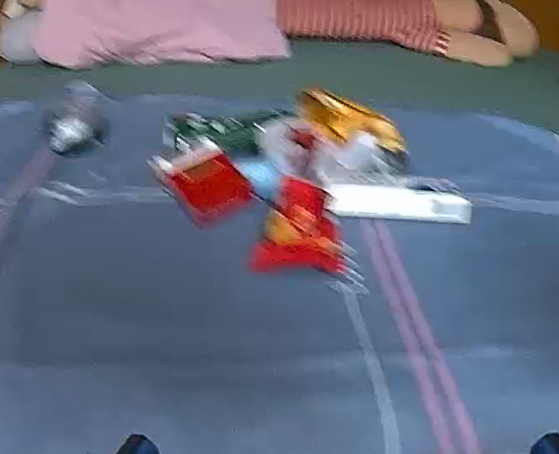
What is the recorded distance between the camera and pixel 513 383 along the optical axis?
11.76 inches

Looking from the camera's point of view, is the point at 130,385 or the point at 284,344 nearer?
the point at 130,385

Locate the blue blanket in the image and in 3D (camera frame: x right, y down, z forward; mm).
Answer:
(211,368), at (-42, 84, 305)

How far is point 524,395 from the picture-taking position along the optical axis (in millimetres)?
290

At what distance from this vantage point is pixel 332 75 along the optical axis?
89.3cm

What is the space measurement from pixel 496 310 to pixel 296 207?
173mm

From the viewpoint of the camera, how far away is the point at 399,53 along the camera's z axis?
3.597 ft

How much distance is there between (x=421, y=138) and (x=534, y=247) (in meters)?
0.249

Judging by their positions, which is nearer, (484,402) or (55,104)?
(484,402)

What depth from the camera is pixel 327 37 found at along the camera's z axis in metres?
1.159

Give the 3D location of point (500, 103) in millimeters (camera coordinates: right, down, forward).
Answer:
(380, -228, 848)

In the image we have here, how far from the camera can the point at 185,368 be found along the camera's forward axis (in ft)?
0.997

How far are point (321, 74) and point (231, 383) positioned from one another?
70.7cm

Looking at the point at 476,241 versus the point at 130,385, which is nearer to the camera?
the point at 130,385

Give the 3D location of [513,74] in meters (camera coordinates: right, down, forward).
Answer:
(0.519, -0.366, 1.075)

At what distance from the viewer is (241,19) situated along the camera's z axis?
3.185 feet

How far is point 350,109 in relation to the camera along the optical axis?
1.700 ft

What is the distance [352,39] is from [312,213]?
883 millimetres
